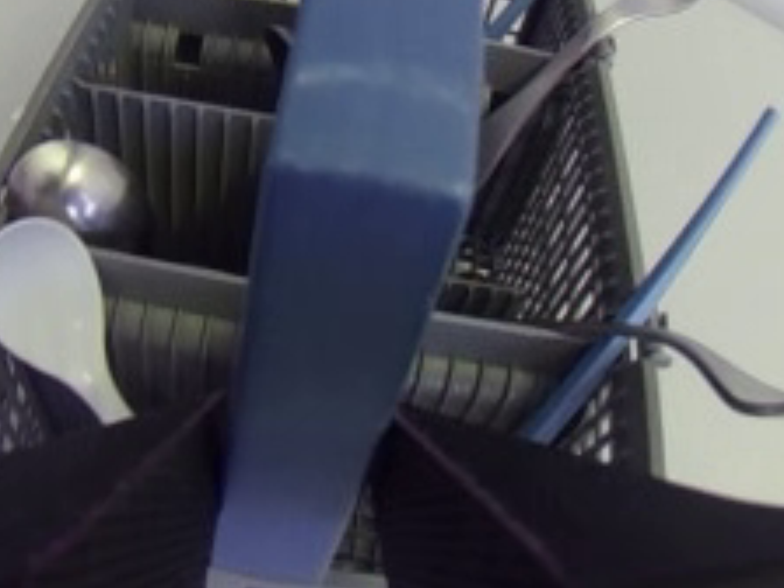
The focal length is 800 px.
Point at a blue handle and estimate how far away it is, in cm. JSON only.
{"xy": [369, 33], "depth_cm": 6.7}
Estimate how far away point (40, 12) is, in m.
0.390
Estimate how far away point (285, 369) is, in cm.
7.8
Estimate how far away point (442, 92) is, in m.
0.064
